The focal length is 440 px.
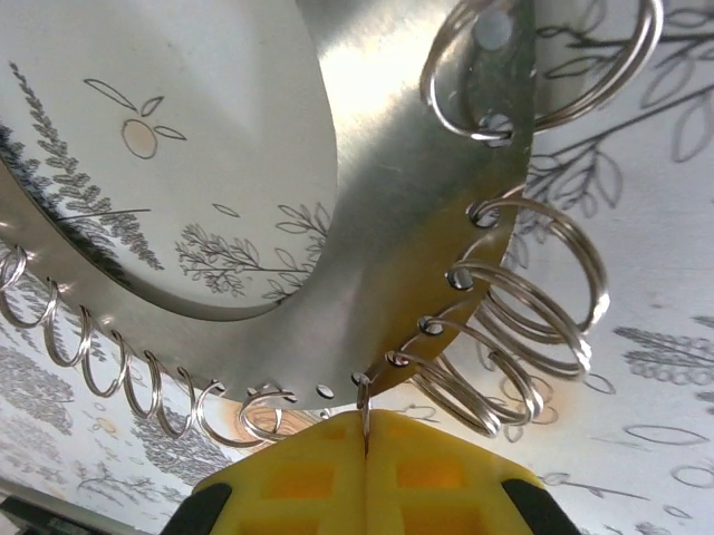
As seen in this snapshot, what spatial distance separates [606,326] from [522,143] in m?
0.032

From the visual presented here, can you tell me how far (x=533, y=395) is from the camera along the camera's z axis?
0.258 feet

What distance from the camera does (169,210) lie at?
0.091m

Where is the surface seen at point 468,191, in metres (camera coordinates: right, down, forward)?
(0.016, -0.011, 0.063)

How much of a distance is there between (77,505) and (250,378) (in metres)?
0.262

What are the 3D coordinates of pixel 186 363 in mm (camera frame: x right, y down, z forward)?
(-48, 27, 120)

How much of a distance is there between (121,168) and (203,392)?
2.59 inches

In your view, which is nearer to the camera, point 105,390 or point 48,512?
point 105,390

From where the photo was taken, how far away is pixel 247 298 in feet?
0.318

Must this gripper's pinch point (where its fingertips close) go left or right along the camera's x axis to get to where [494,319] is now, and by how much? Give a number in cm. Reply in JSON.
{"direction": "right", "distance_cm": 2.2}

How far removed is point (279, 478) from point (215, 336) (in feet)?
0.153

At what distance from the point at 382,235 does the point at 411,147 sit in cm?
1.6

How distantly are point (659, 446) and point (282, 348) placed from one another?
0.246 feet

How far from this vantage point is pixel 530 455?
0.089 metres

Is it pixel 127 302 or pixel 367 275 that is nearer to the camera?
pixel 367 275

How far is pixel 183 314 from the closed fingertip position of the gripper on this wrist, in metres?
0.054

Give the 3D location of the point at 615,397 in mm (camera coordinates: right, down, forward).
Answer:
(44, 22, 74)

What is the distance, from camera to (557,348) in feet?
0.237

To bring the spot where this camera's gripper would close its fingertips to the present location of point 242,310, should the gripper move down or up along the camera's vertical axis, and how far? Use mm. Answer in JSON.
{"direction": "up", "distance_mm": 26}

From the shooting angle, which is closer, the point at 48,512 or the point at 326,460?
the point at 326,460

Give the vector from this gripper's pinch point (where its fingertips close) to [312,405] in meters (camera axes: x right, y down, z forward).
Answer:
(-0.013, -0.002, 0.013)

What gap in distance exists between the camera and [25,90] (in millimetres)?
88

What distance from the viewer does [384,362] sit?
0.290ft

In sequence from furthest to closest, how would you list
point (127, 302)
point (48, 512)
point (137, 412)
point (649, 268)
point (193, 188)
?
point (48, 512) → point (137, 412) → point (127, 302) → point (193, 188) → point (649, 268)

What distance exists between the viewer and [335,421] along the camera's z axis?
0.274 ft

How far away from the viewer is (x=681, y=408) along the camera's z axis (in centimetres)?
7.0

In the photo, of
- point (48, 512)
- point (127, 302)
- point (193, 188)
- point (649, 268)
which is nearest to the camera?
point (649, 268)
